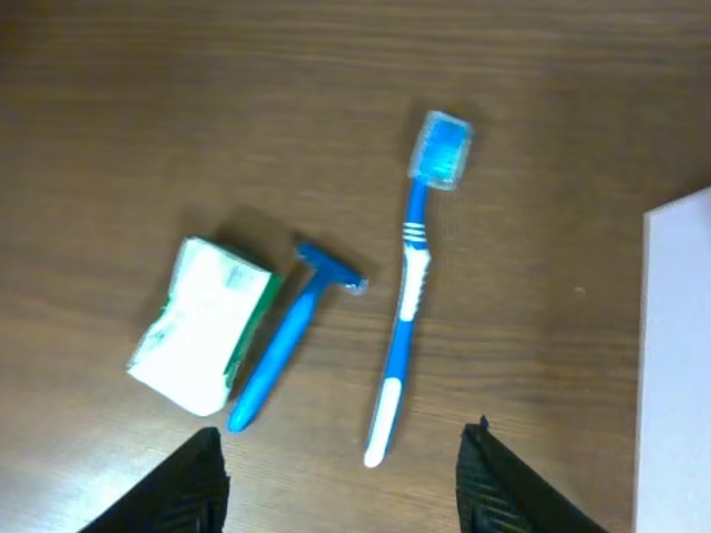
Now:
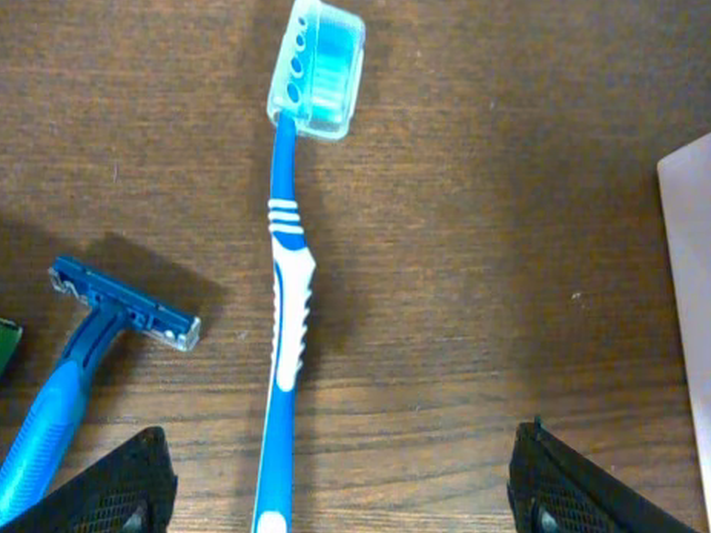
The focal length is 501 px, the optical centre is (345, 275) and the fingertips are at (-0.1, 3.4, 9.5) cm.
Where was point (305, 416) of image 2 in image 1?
[416, 336]
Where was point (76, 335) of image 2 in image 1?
[309, 282]
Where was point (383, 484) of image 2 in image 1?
[454, 377]
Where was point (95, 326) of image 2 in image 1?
[318, 279]
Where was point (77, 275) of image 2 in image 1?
[309, 253]
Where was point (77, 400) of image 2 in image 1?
[310, 313]
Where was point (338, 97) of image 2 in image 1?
[450, 167]
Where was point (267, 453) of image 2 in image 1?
[393, 350]
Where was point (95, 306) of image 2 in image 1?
[318, 268]
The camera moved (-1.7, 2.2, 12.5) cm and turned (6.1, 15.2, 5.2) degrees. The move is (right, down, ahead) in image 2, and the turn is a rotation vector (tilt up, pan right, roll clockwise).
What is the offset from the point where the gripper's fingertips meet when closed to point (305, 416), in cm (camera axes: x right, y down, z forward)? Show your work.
Match in image 1: (416, 336)
Lens distortion: small
With the camera's turn undone = (416, 336) rotated by (-6.1, -15.2, -5.2) degrees = (290, 390)
Disparity in y = 390 − 416 = -26 px
Pixels from centre = 390 − 275 = 115 px
Depth = (focal length × move down − pixels from centre × move ahead) ÷ disparity = (501 × 2.2 − 115 × 12.5) ÷ (-26) = (1102.2 − 1437.5) ÷ (-26) = -335.3 ÷ (-26) = 12.9 cm
Right of the camera = (x − centre x) × depth ÷ focal length = (305 − 345) × 12.9 ÷ 501 = -1.0 cm
Down from the camera = (y − centre y) × depth ÷ focal length = (416 − 275) × 12.9 ÷ 501 = 3.6 cm
Offset = (right, down, depth) − fingertips = (-1.0, 3.6, 12.9) − (-0.1, 3.4, 9.5) = (-0.9, 0.2, 3.4) cm
Between the fingers? no
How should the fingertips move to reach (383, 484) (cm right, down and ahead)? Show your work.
Match in image 1: (454, 377)
Lens distortion: small
With the camera's turn undone = (454, 377) rotated by (-6.1, -15.2, -5.2) degrees = (332, 427)
Disparity in y = 427 − 484 = -57 px
Pixels from centre = 427 − 275 = 152 px
Depth = (focal length × move down − pixels from centre × move ahead) ÷ disparity = (501 × 2.2 − 152 × 12.5) ÷ (-57) = (1102.2 − 1900) ÷ (-57) = -797.8 ÷ (-57) = 14.0 cm
Right of the camera = (x − centre x) × depth ÷ focal length = (383 − 345) × 14.0 ÷ 501 = 1.1 cm
Down from the camera = (y − centre y) × depth ÷ focal length = (484 − 275) × 14.0 ÷ 501 = 5.8 cm
Offset = (right, down, depth) − fingertips = (1.1, 5.8, 14.0) − (-0.1, 3.4, 9.5) = (1.2, 2.4, 4.5) cm
Between the fingers? no
